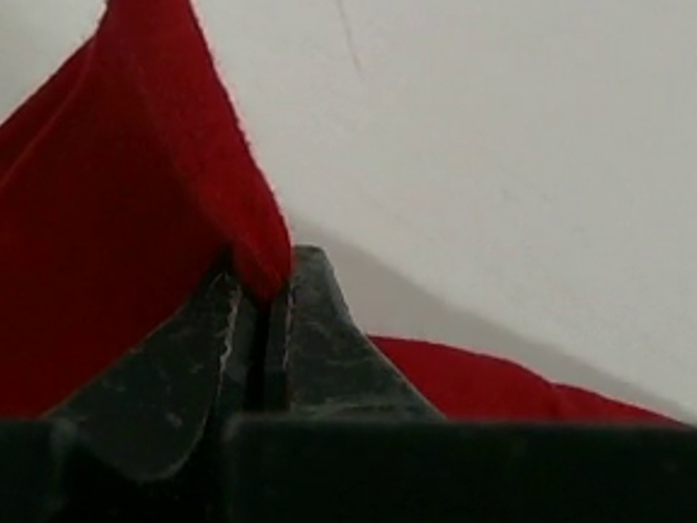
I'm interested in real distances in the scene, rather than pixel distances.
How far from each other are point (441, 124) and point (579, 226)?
65 mm

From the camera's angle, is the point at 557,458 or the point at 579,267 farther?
the point at 579,267

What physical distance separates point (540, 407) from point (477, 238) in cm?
5.4

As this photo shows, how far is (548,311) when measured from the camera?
0.315m

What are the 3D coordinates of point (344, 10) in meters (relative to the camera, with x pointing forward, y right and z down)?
(0.277, -0.001, -0.074)

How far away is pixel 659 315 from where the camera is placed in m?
0.346

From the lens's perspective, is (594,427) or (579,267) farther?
(579,267)

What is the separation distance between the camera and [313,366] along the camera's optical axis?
9.5cm

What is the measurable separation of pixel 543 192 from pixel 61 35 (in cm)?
16.5

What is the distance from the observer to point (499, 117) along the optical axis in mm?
308

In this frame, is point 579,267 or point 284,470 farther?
point 579,267

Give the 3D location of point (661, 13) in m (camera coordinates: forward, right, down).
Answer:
(0.357, 0.119, -0.094)

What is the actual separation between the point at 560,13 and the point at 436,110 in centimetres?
7.0

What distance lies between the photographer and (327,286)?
0.123 m

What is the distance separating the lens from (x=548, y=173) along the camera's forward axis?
1.047 ft

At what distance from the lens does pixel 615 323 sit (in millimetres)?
333

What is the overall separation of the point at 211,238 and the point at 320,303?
2.5cm

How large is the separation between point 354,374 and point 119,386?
2.2 centimetres

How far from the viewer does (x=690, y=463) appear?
0.115 feet

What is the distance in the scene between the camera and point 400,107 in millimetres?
287

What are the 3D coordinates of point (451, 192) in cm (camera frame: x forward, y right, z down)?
(29.5, 3.2, -2.2)
